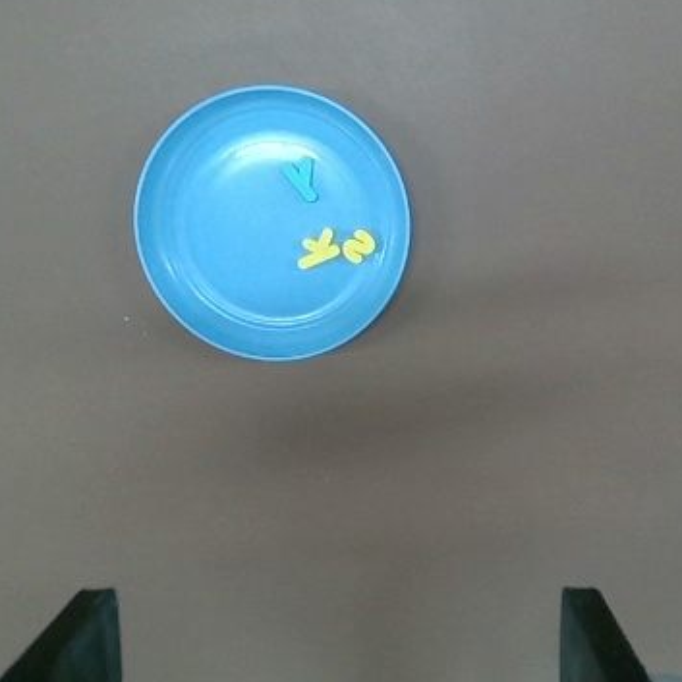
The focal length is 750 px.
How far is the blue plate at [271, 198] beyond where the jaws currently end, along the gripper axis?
around 39.7 cm
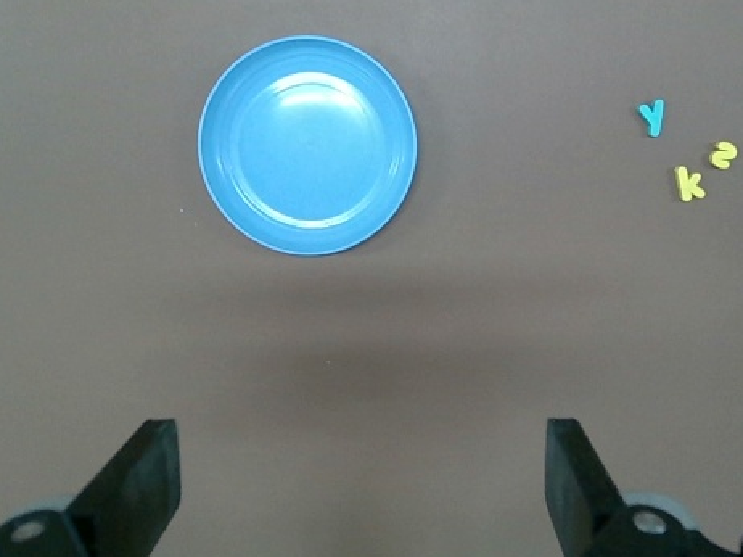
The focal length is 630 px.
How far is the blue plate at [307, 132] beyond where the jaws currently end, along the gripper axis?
around 42.3 cm
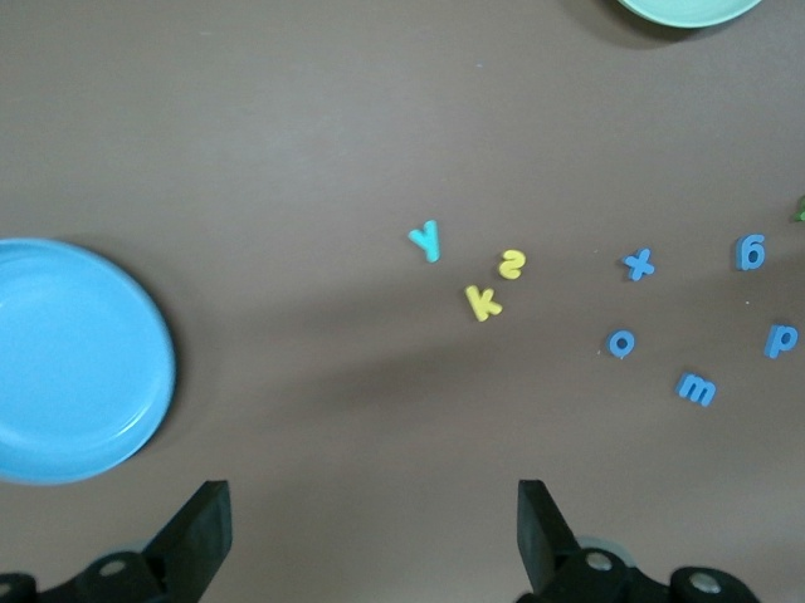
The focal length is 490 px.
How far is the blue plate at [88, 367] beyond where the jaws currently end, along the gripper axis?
around 23.4 cm
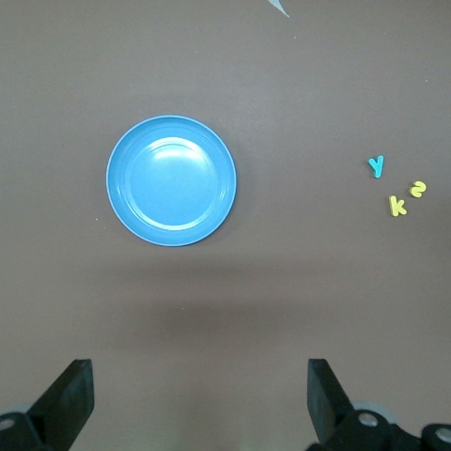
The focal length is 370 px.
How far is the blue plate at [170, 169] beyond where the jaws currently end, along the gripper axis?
around 41.5 cm
